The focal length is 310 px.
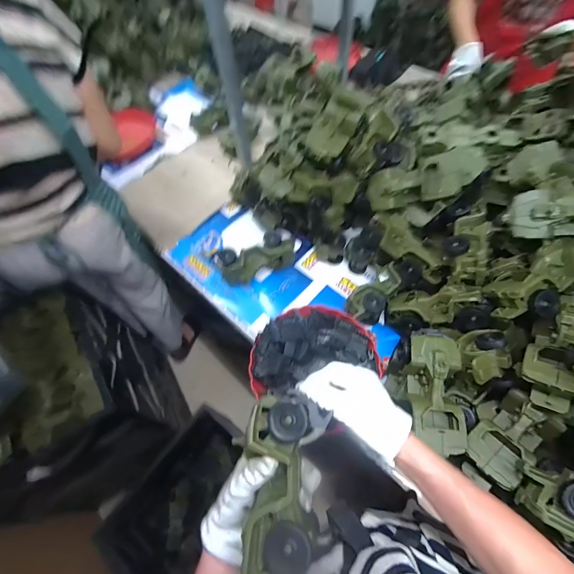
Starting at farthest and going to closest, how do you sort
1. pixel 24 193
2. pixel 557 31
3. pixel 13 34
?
1. pixel 557 31
2. pixel 24 193
3. pixel 13 34

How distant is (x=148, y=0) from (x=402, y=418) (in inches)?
69.66

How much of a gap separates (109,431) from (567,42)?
1.528 meters

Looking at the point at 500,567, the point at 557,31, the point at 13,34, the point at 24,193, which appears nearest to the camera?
the point at 500,567

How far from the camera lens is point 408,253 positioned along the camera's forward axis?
0.614 m

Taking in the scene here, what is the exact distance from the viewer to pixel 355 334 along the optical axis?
595 mm

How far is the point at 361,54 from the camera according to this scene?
117.9 centimetres

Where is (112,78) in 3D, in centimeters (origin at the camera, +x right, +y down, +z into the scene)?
(-63.0, -75.3, 111.3)

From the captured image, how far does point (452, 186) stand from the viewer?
56.1cm

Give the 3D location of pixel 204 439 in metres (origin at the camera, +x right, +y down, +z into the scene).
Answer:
(-0.275, 0.512, 1.033)

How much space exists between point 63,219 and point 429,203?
773 millimetres

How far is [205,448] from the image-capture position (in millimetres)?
1039

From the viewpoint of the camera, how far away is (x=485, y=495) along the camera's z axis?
0.308m

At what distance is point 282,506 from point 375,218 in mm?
533

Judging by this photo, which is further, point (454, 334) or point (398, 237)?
point (398, 237)

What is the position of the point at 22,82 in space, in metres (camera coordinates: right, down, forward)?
(-0.419, -0.324, 0.489)

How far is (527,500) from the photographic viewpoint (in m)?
0.394

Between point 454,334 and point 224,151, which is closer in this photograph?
point 454,334

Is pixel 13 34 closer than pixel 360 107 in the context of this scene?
Yes

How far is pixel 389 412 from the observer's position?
0.345m

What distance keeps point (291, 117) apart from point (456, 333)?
32.27 inches

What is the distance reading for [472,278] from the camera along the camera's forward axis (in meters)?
0.535

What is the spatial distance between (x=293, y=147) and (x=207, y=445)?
95.7cm
